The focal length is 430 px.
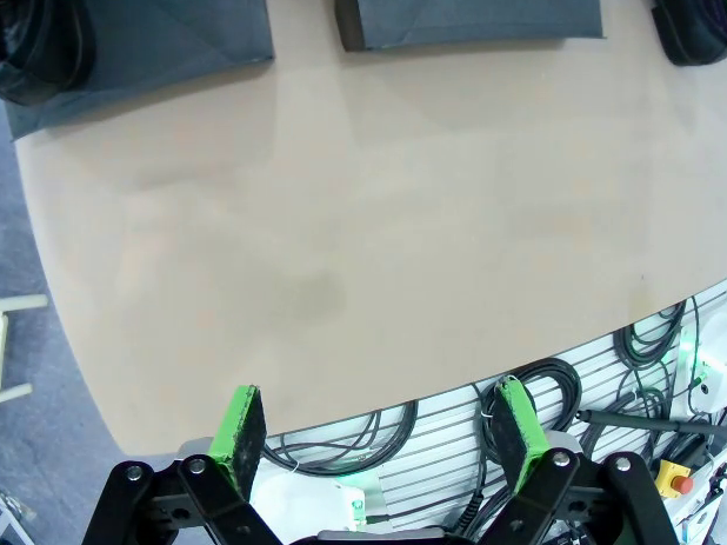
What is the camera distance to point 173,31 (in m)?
0.23

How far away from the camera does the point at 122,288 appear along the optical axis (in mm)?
333

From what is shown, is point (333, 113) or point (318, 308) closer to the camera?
point (333, 113)

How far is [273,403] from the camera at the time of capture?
377 millimetres

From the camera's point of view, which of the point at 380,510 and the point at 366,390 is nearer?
the point at 366,390

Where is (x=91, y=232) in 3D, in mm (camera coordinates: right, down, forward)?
(-237, -35, 318)

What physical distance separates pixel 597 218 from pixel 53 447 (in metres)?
1.84

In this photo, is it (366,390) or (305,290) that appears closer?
(305,290)

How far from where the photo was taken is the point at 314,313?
0.36 meters

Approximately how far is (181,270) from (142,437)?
18.3 cm

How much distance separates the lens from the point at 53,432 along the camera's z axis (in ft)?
4.05

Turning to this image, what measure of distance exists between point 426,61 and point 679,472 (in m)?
0.90

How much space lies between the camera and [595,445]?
0.65 m

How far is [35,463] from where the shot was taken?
4.094 feet

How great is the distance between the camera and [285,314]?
1.183ft

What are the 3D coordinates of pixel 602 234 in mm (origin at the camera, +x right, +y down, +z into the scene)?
(247, -39, 393)

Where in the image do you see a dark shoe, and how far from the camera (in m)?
(38, 42), 0.154 m

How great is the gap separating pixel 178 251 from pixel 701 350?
853 mm
